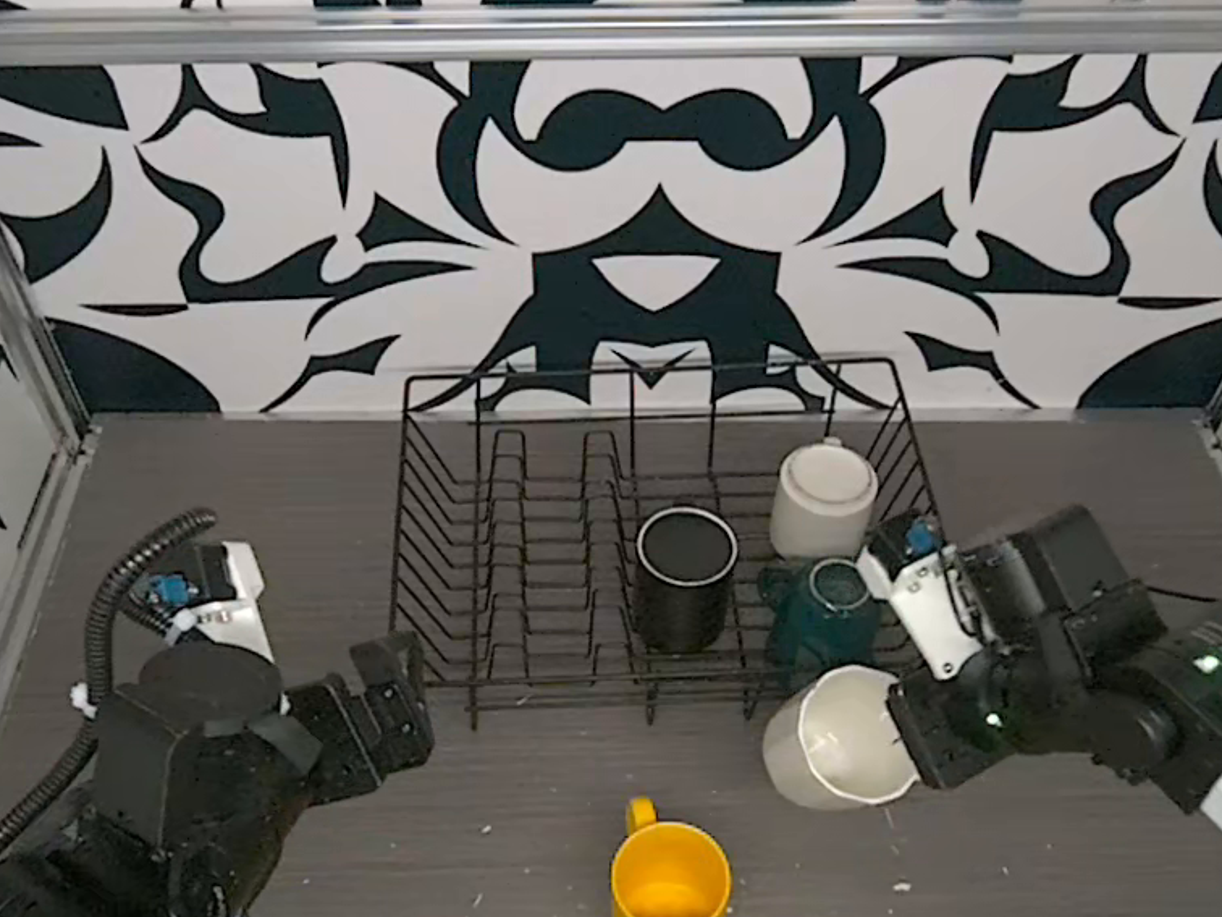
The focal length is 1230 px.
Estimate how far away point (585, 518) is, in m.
1.080
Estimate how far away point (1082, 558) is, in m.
0.574
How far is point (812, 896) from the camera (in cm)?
93.4
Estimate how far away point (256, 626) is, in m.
0.601
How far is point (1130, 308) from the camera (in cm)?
118.4
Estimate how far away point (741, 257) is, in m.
1.152
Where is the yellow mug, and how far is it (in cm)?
(673, 880), 89.7 cm
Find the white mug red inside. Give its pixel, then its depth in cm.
(823, 494), 104.3 cm
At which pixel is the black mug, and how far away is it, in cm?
(682, 594), 97.7 cm
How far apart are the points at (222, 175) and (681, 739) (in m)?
0.625
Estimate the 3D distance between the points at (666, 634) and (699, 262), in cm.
36.2
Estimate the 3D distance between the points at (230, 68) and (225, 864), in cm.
71.6
